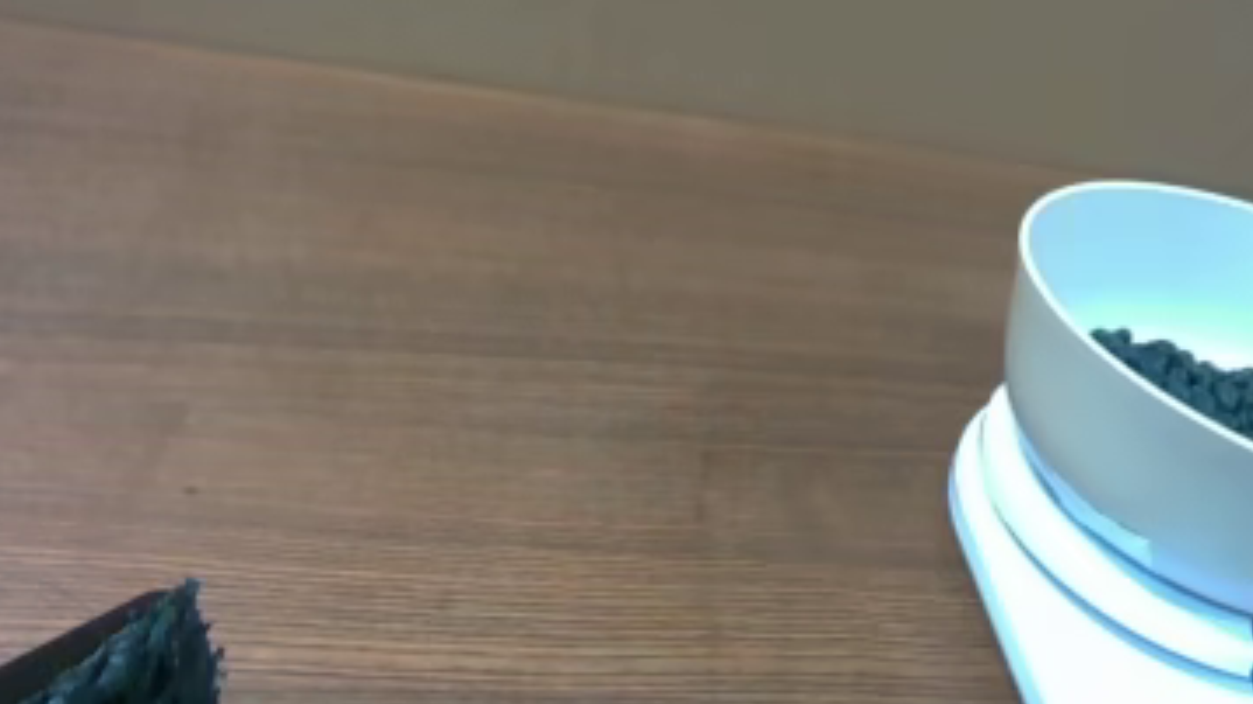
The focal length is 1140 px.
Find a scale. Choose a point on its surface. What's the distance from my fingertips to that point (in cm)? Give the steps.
Where the fingertips would meet: at (759, 660), depth ≈ 9.5 cm
Scale: at (1128, 653), depth ≈ 31.1 cm
Ahead = object depth − fingertip depth = 31.1 − 9.5 = 21.6 cm
Right of the fingertips ≈ 9.9 cm
Down from the fingertips ≈ 7.5 cm
Straight-line distance = √(ahead² + right² + down²) = √(21.6² + 9.9² + 7.5²) = 24.9 cm
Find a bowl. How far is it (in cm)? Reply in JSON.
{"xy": [1167, 260], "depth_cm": 40.9}
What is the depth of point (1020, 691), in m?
0.322
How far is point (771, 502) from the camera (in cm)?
36.9
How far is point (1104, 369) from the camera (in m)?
0.290
